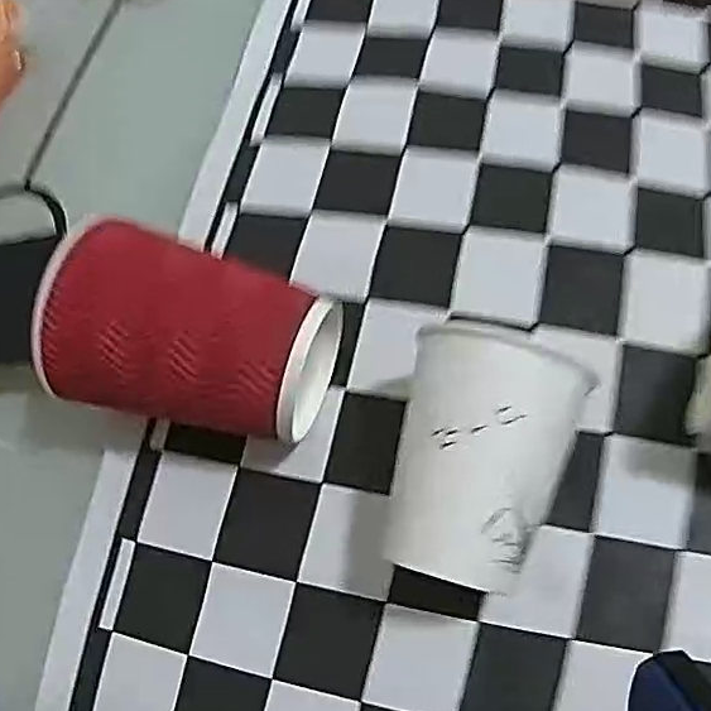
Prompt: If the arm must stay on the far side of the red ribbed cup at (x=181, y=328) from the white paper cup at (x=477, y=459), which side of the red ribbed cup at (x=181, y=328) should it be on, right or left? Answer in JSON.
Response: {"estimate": "left"}

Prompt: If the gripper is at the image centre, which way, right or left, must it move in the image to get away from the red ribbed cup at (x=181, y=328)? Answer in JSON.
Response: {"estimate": "right"}

